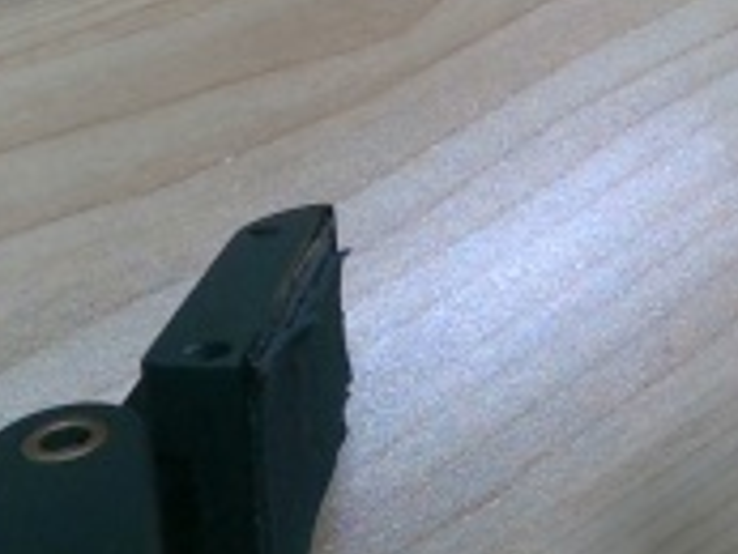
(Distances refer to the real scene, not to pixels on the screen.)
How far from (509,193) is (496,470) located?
1.63 inches

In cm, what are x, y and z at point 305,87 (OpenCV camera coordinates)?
(-0.9, -2.8, 14.0)

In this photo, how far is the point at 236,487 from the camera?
7.7 centimetres

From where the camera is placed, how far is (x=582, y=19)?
150mm

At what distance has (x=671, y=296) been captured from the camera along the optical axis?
12.9 centimetres

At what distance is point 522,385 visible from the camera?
0.401 feet

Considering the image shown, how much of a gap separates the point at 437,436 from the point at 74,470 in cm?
5.7

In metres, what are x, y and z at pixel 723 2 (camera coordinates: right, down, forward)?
(0.062, -0.048, 0.155)

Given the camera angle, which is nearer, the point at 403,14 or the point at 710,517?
the point at 710,517

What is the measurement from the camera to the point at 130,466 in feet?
0.231

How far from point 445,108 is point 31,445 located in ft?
0.280

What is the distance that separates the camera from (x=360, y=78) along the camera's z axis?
14.2 cm

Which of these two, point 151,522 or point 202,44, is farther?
point 202,44

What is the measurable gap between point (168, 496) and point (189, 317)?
1.5 centimetres

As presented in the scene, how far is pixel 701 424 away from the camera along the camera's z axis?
12.1cm

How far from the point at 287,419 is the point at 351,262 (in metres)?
0.048

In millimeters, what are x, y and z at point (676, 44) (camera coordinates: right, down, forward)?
(52, -39, 150)

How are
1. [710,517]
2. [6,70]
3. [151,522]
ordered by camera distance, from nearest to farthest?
1. [151,522]
2. [710,517]
3. [6,70]

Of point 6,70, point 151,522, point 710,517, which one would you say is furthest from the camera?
point 6,70

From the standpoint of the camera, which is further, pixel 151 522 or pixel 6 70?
pixel 6 70

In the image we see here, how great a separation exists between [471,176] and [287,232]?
0.047 m

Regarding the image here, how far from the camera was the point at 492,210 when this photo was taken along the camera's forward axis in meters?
0.133

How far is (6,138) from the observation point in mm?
133
